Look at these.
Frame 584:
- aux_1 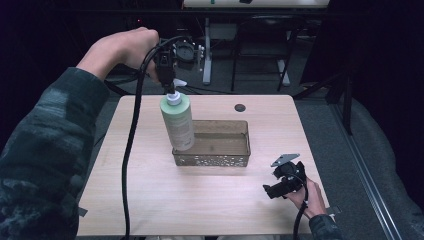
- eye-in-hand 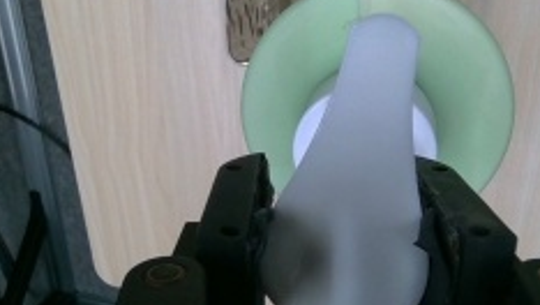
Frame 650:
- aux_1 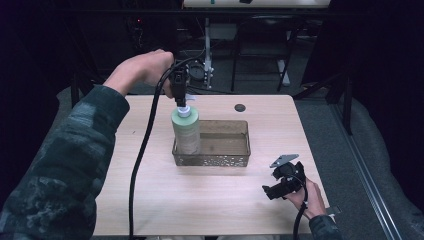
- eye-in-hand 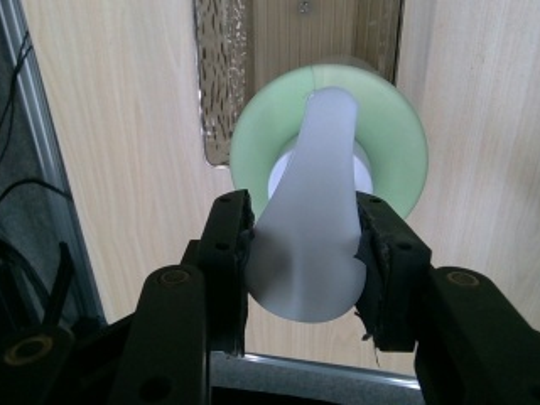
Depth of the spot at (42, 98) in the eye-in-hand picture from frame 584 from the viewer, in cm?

133.1 centimeters.

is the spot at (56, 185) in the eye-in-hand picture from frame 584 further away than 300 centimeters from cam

No.

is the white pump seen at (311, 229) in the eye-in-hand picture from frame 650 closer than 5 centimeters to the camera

No.

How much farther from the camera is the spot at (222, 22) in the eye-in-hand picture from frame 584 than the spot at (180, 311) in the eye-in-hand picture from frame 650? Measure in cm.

38.7 centimeters.

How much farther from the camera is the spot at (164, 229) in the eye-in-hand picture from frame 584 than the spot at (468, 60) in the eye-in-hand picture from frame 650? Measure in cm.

24.2 centimeters.

